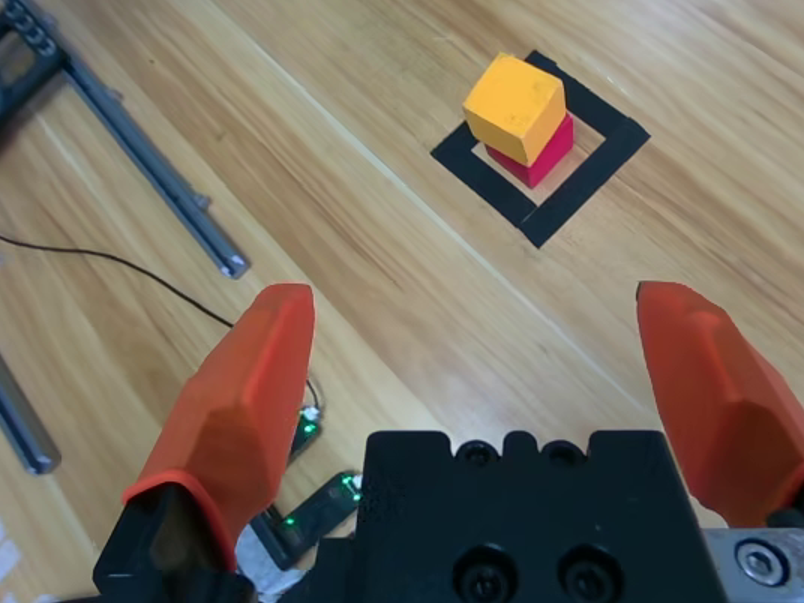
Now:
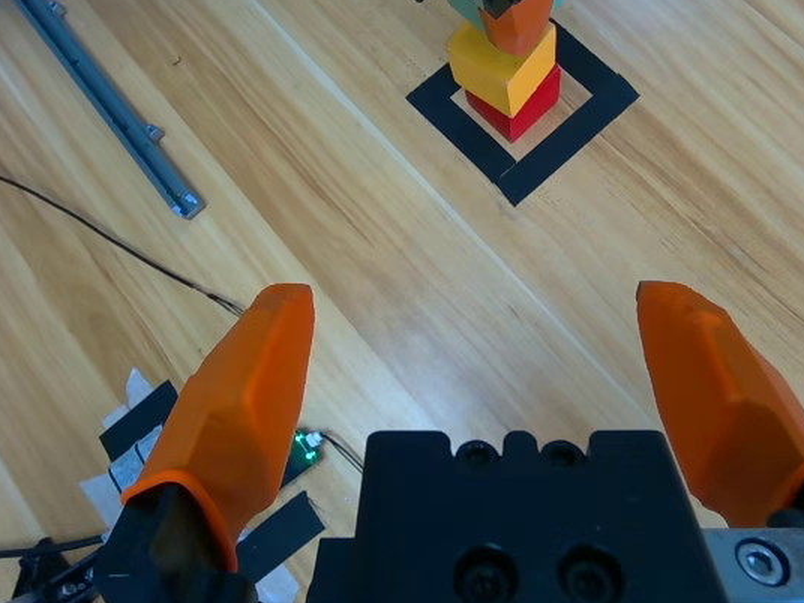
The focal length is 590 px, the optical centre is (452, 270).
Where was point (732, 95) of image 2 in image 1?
[740, 128]
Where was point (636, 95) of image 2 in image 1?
[648, 135]
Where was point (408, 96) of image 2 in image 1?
[432, 152]
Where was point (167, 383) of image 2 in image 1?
hidden
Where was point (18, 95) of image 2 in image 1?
[82, 175]
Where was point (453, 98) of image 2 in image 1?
[474, 150]
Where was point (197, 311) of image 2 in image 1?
hidden
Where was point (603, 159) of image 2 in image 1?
[620, 198]
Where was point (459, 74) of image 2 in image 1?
[476, 128]
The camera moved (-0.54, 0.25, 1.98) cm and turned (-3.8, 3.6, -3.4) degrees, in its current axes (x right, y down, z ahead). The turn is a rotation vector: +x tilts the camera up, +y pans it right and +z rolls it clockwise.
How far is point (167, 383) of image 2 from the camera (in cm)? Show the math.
Match in image 1: hidden, so can't triangulate
Estimated depth ≈ 36.0 cm
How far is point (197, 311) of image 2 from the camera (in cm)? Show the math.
Match in image 1: hidden, so can't triangulate
Estimated depth ≈ 36.7 cm
